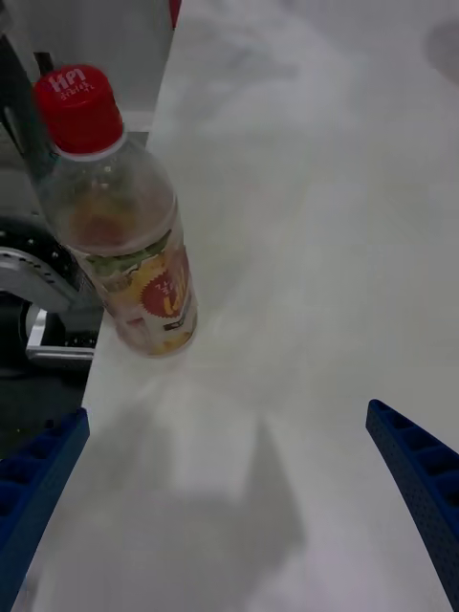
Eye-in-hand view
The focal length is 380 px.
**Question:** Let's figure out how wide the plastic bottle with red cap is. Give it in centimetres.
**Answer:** 6.4 cm or so.

